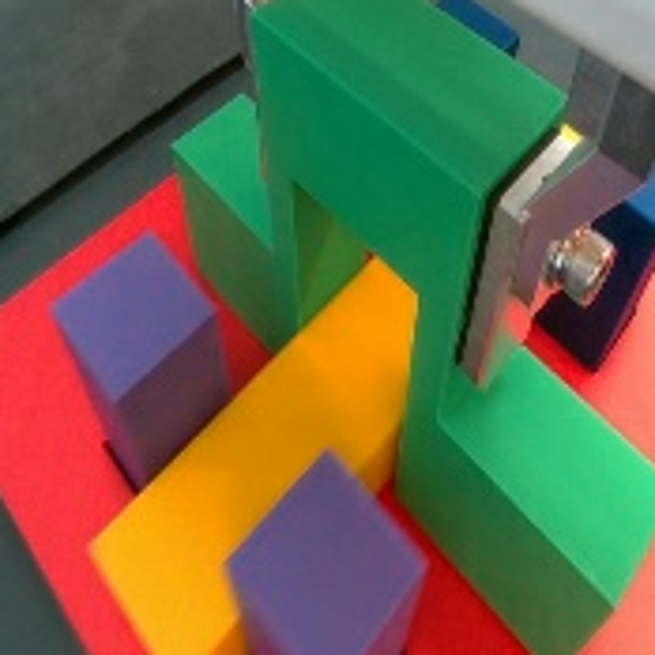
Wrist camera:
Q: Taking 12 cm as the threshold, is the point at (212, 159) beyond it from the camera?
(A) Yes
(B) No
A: A
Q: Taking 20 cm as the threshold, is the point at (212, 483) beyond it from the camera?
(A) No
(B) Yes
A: A
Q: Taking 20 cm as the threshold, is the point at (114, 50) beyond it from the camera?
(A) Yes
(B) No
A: A
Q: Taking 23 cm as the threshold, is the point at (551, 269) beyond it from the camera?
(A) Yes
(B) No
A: B
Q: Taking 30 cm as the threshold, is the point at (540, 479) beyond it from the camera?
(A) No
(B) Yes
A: A
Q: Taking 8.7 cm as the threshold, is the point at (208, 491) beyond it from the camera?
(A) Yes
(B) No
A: A
